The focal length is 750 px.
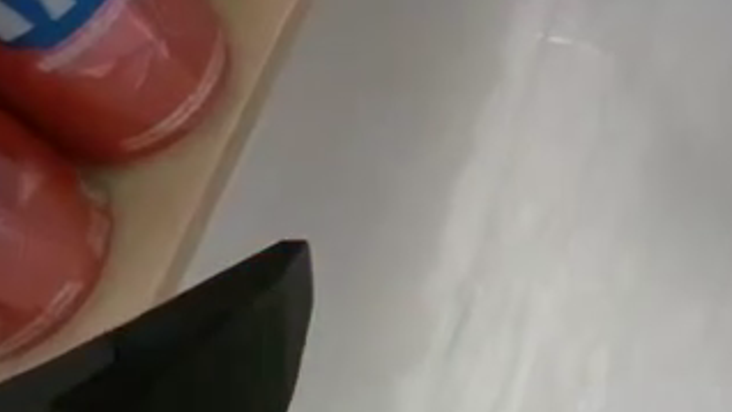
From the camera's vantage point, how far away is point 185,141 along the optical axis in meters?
0.233

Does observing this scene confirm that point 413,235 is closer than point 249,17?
No

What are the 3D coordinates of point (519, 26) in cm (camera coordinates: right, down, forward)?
(8.6, -10.1, 40.6)

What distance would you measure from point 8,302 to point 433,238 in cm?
21.5

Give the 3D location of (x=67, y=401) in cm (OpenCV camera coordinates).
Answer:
(-2.4, 1.6, 6.6)

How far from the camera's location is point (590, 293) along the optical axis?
0.345 m

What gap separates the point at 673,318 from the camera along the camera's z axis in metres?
0.331

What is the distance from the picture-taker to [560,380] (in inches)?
13.21

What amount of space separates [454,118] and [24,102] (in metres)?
0.236

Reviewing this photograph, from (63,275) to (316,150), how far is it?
0.714ft

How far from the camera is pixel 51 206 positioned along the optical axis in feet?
0.660

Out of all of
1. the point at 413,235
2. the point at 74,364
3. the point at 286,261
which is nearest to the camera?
the point at 74,364

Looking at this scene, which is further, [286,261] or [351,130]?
[351,130]

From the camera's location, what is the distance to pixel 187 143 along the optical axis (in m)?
0.232

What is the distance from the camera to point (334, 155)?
405mm

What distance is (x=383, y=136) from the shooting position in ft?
1.319

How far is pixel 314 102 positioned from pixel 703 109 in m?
0.210

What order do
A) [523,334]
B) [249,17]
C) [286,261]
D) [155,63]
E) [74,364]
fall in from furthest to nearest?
1. [523,334]
2. [249,17]
3. [155,63]
4. [286,261]
5. [74,364]

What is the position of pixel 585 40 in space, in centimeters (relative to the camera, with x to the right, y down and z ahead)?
(12.1, -9.1, 39.3)

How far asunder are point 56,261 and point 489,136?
23.9cm

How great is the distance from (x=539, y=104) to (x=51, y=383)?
1.130ft

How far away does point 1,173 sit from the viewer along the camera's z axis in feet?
0.619
